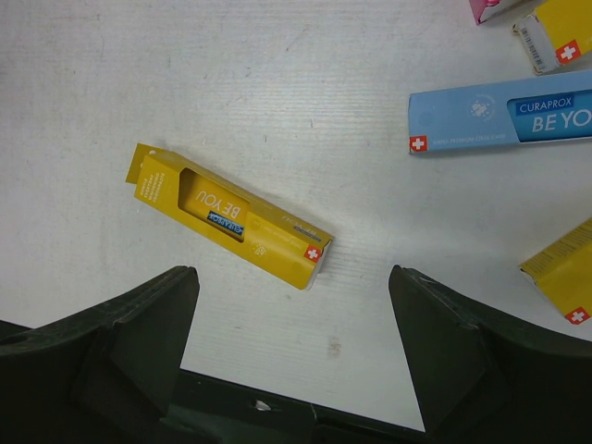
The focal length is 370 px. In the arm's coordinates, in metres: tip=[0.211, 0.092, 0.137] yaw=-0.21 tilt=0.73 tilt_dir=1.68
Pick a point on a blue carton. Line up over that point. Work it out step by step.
Blue carton: at (549, 106)
Going straight down, the gripper lands at: (337, 213)
Offset right in the picture ~ 0.127 m
Offset up in the picture ~ 0.074 m
Picture right, in the arm's axes = (cos(yaw), sin(yaw)) = (cos(-0.21), sin(-0.21)) = (0.978, -0.208)
Picture up, in the arm's axes = (-sin(yaw), cos(yaw)) = (0.208, 0.978)
Move = offset right * picture right + offset up * picture up = 0.127 * (0.978, -0.208) + 0.074 * (0.208, 0.978) = (0.140, 0.046) m
Goal = tip + move = (0.211, 0.092) + (0.140, 0.046) = (0.351, 0.138) m
Length of the move = sqrt(0.140**2 + 0.046**2) = 0.147 m
Lined up to begin with (within 0.02 m)? 0.147 >= 0.02, so no
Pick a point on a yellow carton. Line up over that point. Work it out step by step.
Yellow carton: at (284, 245)
Going straight down, the gripper lands at: (337, 213)
Offset right in the picture ~ -0.033 m
Offset up in the picture ~ -0.019 m
Picture right, in the arm's axes = (cos(yaw), sin(yaw)) = (cos(-0.21), sin(-0.21)) = (0.978, -0.208)
Picture up, in the arm's axes = (-sin(yaw), cos(yaw)) = (0.208, 0.978)
Move = offset right * picture right + offset up * picture up = -0.033 * (0.978, -0.208) + (-0.019) * (0.208, 0.978) = (-0.036, -0.012) m
Goal = tip + move = (0.211, 0.092) + (-0.036, -0.012) = (0.175, 0.080) m
Length of the move = sqrt((-0.036)**2 + (-0.012)**2) = 0.038 m
Lined up to begin with (within 0.02 m)? 0.038 >= 0.02, so no
